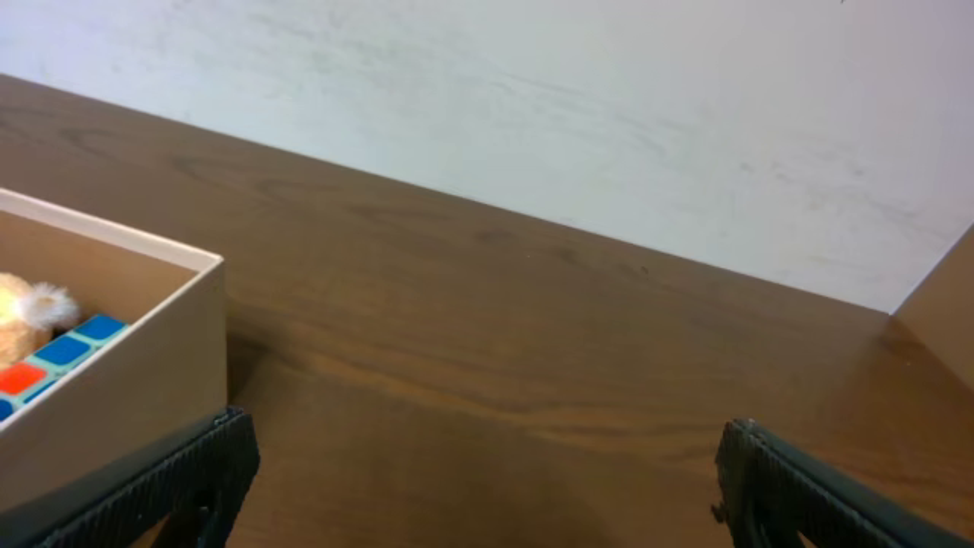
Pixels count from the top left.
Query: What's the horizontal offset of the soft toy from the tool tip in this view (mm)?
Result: 209 to the left
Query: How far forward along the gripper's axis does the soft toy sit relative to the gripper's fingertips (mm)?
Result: 128
